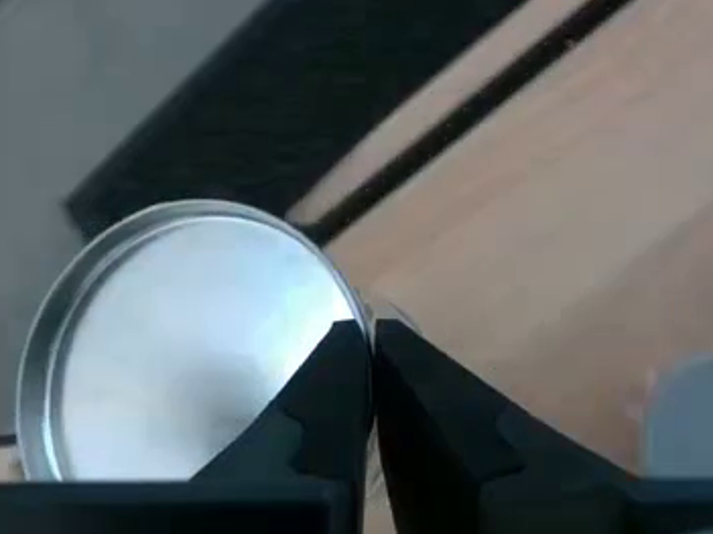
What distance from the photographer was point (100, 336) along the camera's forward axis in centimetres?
12.7

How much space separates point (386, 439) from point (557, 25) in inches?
11.30

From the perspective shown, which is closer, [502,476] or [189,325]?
[502,476]

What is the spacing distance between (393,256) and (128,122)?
128.1 centimetres

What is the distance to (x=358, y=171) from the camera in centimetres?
35.9

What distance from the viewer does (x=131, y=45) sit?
1.460m

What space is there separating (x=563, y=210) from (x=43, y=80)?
1.569 meters

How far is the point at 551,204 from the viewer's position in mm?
291

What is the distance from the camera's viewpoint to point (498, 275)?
0.294 metres

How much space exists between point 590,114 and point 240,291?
0.219 m

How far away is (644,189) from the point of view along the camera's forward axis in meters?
0.281

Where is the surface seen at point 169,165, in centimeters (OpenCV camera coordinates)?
(-21.0, -11.4, 71.9)

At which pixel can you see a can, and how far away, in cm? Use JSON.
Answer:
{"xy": [183, 342], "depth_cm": 12.4}

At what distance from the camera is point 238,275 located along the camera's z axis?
122 millimetres

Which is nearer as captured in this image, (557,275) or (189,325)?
(189,325)

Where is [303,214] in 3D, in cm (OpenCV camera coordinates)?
(-3.0, -2.9, 36.0)

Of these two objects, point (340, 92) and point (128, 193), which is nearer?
point (340, 92)

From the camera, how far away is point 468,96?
34.1cm
